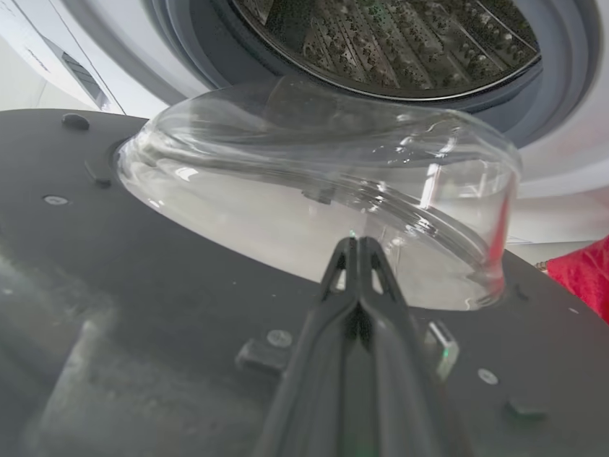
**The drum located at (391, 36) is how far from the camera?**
23.1 in

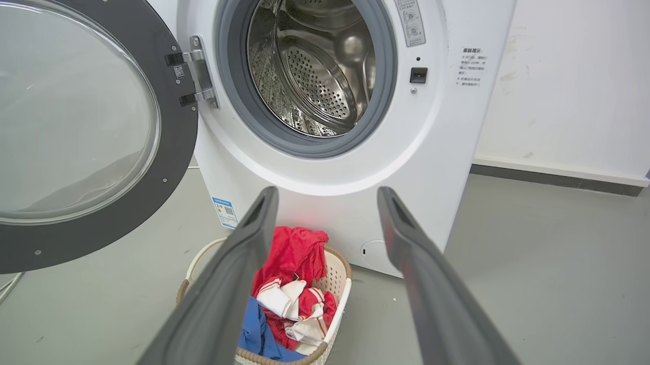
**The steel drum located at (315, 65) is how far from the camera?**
31.3 in

